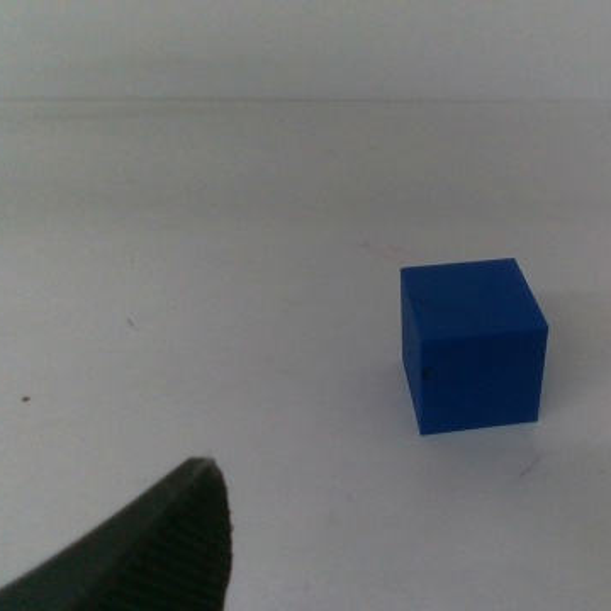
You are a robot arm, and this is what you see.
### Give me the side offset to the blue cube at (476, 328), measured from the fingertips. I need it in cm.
Right 1.4cm.

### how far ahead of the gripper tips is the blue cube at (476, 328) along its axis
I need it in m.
Around 0.167m.

